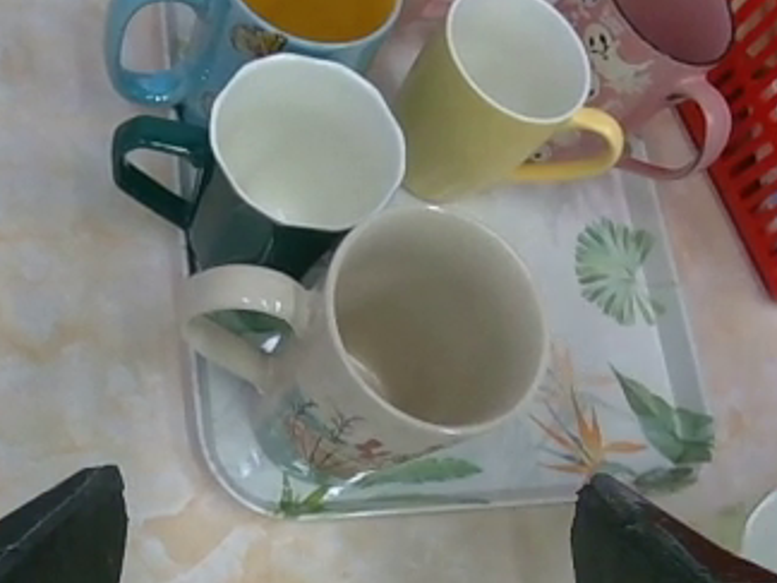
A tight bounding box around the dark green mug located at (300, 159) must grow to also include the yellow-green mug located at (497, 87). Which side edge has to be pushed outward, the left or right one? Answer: right
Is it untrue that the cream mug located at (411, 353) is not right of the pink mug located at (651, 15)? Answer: no
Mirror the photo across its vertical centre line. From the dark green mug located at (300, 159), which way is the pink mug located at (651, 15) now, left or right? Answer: left
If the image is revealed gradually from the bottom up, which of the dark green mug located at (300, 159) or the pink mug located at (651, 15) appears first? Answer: the dark green mug
